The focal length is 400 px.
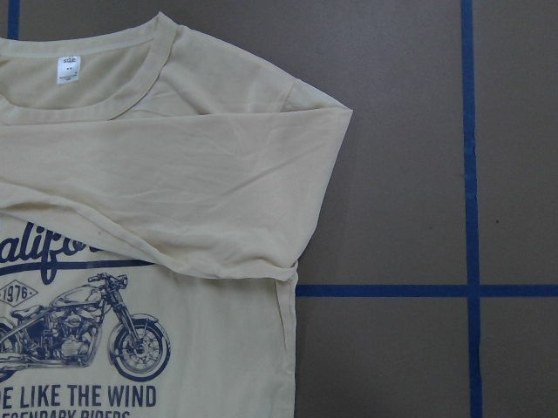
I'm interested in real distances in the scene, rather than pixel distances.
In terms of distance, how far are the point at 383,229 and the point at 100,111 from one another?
26.3cm

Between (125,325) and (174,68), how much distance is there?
0.223 meters

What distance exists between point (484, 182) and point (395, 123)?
0.089 meters

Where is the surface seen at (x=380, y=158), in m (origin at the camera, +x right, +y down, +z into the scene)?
(0.085, -0.042, 0.340)

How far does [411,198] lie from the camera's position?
33.7 cm

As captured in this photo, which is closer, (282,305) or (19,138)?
(282,305)

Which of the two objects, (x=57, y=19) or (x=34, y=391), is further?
(x=57, y=19)

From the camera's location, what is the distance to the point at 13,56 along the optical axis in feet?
1.167

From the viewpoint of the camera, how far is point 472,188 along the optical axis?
33.7 centimetres

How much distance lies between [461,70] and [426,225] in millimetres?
136

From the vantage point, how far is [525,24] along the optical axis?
344mm

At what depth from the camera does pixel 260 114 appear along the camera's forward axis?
33.9cm

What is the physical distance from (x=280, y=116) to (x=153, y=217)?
136 millimetres

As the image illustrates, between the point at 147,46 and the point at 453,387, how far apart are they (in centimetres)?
38.6

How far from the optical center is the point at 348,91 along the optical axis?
0.345m

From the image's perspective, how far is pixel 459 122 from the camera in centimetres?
34.1

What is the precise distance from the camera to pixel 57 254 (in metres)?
0.340

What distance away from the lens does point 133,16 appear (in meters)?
0.355

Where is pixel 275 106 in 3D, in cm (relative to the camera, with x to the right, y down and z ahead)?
(-0.4, -8.6, 34.2)

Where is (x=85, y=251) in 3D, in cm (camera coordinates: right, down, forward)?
(-16.3, 3.7, 33.8)

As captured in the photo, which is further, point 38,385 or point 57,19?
point 57,19
